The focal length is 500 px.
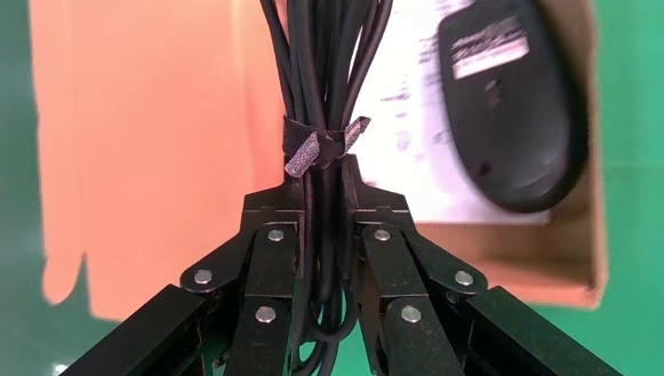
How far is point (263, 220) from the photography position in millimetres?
132

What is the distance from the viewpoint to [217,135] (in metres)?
0.307

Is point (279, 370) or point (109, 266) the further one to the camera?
point (109, 266)

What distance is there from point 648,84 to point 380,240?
170mm

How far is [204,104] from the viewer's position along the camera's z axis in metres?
0.311

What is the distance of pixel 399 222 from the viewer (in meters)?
0.133

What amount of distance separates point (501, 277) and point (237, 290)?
0.569 ft

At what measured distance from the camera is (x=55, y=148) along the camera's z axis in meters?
0.408

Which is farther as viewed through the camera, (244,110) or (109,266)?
(109,266)

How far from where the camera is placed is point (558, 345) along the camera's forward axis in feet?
0.309

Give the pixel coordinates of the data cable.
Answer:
[322,31]

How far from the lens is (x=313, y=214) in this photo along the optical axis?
0.496 feet

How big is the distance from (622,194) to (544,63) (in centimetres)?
7.0

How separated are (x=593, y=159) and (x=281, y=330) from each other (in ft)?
0.625

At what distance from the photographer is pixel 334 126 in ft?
0.471

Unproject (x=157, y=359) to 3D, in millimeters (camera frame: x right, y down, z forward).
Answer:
(-32, 31, 90)

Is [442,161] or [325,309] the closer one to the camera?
[325,309]

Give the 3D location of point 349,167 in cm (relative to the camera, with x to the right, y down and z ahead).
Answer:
(0.5, -0.6, 15.3)
